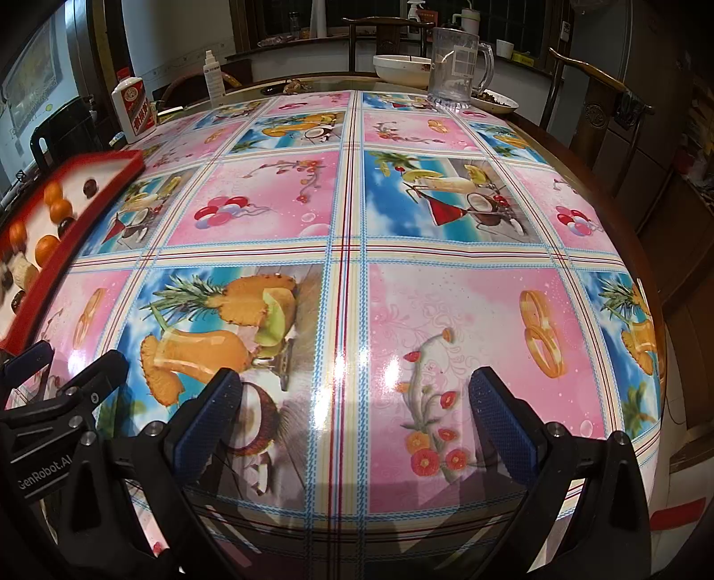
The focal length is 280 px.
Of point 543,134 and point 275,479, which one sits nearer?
point 275,479

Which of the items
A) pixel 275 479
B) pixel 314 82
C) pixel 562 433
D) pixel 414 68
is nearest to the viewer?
pixel 562 433

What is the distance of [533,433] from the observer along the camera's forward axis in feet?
0.198

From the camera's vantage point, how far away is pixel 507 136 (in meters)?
0.287

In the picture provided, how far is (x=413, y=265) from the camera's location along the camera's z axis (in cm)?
15.0

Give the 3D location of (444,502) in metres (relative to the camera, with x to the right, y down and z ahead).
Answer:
(0.035, 0.081, 0.080)

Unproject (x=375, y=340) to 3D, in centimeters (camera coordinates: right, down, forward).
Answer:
(1.0, 2.1, 12.4)

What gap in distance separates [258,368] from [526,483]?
11.4cm

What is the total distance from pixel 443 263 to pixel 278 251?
0.318ft

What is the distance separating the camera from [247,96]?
1.503 feet

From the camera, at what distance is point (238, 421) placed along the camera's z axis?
10.1 centimetres

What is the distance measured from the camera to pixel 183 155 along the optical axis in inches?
10.68

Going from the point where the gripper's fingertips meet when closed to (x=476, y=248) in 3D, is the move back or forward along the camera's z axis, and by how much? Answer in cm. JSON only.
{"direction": "forward", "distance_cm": 2.9}

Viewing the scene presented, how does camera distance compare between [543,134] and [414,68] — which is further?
[414,68]

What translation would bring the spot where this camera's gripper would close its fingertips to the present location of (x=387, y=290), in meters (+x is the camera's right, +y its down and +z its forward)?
(0.016, -0.038, 0.011)

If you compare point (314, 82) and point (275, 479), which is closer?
point (275, 479)

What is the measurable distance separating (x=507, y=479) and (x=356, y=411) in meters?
0.074

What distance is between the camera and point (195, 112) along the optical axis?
43.7 cm

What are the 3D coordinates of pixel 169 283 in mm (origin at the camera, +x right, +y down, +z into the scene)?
(-117, -7, 146)

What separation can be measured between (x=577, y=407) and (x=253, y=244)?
20.8 cm

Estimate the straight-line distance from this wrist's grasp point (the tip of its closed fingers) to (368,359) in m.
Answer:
0.014

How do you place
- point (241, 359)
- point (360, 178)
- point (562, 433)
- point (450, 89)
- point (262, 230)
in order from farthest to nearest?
point (450, 89) → point (360, 178) → point (262, 230) → point (241, 359) → point (562, 433)

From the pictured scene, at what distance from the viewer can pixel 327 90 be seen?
0.425m

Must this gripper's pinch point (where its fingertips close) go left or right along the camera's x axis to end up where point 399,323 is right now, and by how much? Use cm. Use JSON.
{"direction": "right", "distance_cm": 2.0}

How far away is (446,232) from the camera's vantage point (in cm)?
16.6

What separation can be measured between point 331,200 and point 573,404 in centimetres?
19.8

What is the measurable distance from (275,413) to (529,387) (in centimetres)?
11.6
